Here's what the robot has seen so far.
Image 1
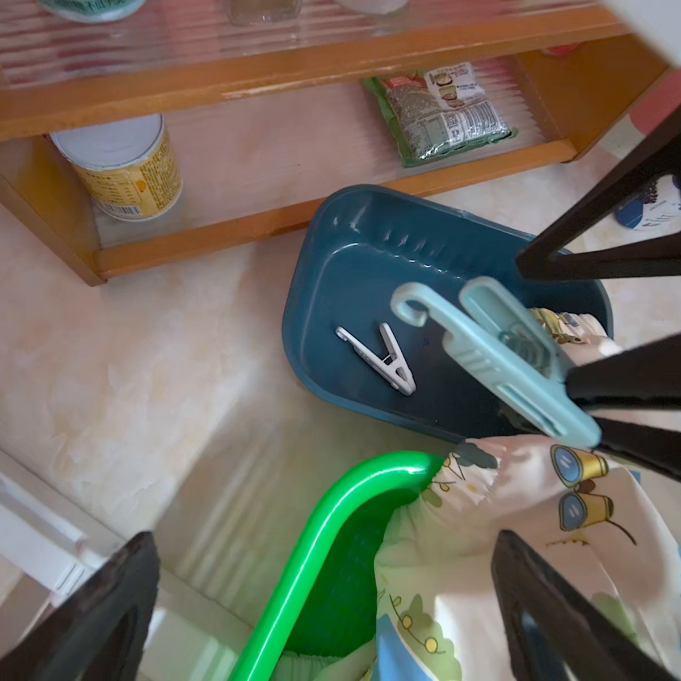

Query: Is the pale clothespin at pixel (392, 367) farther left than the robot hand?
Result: no
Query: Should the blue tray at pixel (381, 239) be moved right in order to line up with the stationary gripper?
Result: no
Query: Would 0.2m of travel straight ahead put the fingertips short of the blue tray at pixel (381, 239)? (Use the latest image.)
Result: yes
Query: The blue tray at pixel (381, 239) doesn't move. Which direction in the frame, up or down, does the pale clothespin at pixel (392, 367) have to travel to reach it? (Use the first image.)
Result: up
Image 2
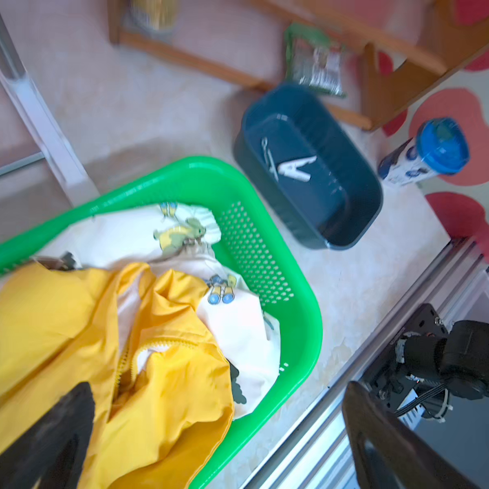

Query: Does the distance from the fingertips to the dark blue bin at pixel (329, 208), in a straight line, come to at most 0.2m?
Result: no
